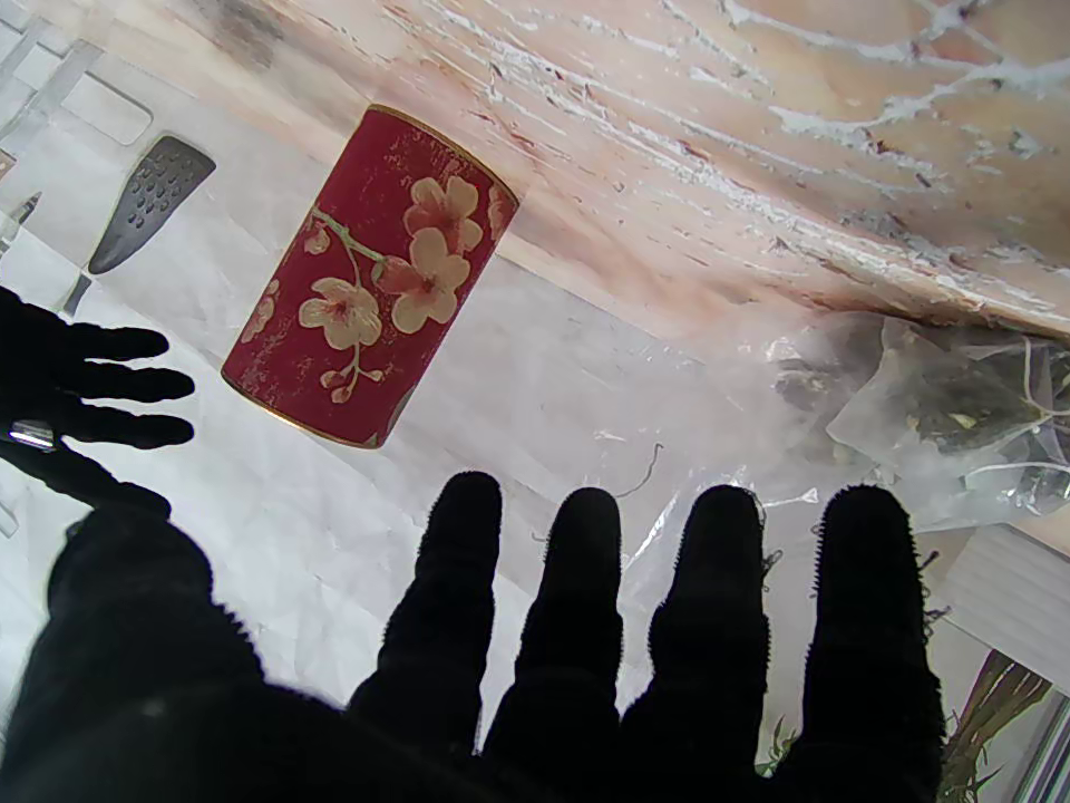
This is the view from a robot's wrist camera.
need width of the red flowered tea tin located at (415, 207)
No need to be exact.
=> 9 centimeters
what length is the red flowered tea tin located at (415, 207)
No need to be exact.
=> 16 centimeters
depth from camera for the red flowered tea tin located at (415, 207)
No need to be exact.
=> 30 centimeters
